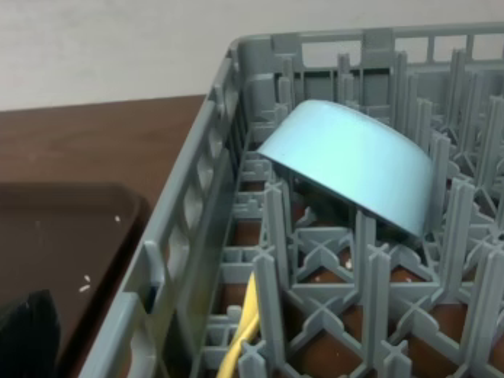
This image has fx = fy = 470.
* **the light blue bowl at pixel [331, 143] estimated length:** 9.8cm
